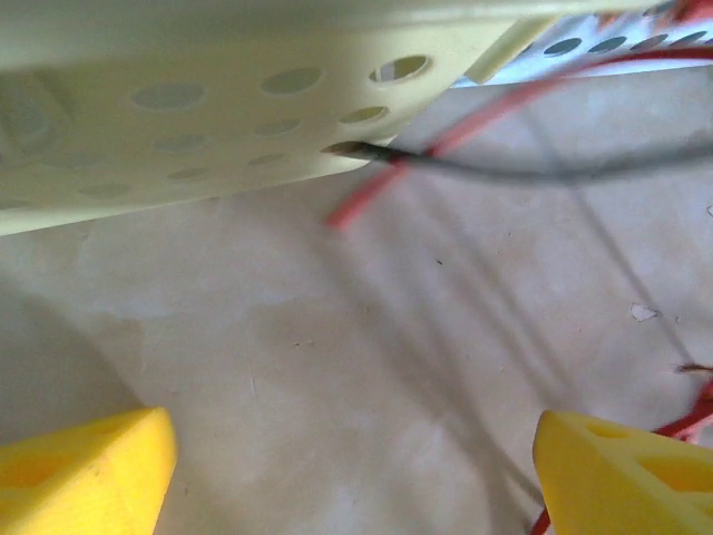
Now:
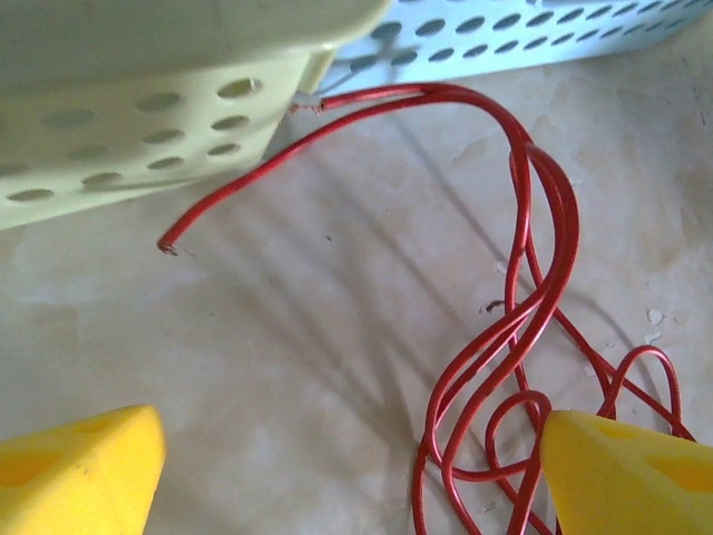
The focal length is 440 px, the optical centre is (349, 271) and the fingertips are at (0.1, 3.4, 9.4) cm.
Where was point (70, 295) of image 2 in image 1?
[136, 308]
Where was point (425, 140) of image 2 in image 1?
[560, 149]
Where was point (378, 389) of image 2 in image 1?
[483, 454]
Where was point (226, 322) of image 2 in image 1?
[312, 356]
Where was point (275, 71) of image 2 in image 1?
[461, 46]
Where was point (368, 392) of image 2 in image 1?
[471, 457]
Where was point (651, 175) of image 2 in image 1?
out of view
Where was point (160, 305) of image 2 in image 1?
[238, 328]
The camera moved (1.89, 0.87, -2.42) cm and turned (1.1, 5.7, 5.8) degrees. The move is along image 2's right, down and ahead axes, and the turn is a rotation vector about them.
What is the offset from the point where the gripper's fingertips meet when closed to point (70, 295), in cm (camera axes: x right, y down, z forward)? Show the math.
Same point in image 1: (136, 308)
Lens distortion: small
Without the rotation = (136, 308) rotated by (-1.1, -5.7, -5.8) degrees = (84, 344)
Parallax in y = 344 - 295 = 49 px
Pixels from centre = 344 - 271 = 73 px
Depth = (focal length * move down - pixels from centre * move ahead) / parallax = (440 * 0.87 - 73 * (-2.42)) / 49 = (382.8 - (-176.66)) / 49 = 559.46 / 49 = 11.4 cm
Right of the camera = (x - centre x) * depth / focal length = (70 - 349) * 11.4 / 440 = -7.2 cm
Down from the camera = (y - centre y) * depth / focal length = (295 - 271) * 11.4 / 440 = 0.6 cm
From the fingertips = (right, down, depth) - fingertips = (-7.2, 0.6, 11.4) - (0.1, 3.4, 9.4) = (-7.3, -2.8, 2.0) cm
Between the fingers? no
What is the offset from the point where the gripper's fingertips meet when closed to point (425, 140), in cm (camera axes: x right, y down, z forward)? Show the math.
Same point in image 1: (560, 149)
Lens distortion: small
Without the rotation = (560, 149) rotated by (-1.1, -5.7, -5.8) degrees = (495, 145)
Parallax in x = 495 - 425 = 70 px
Pixels from centre = 495 - 349 = 146 px
Depth = (focal length * move right - pixels from centre * move ahead) / parallax = (440 * 1.89 - 146 * (-2.42)) / 70 = (831.6 - (-353.32)) / 70 = 1184.92 / 70 = 16.9 cm
Right of the camera = (x - centre x) * depth / focal length = (425 - 349) * 16.9 / 440 = 2.9 cm
Down from the camera = (y - centre y) * depth / focal length = (140 - 271) * 16.9 / 440 = -5.0 cm
From the fingertips = (right, down, depth) - fingertips = (2.9, -5.0, 16.9) - (0.1, 3.4, 9.4) = (2.8, -8.4, 7.5) cm
Between the fingers? no
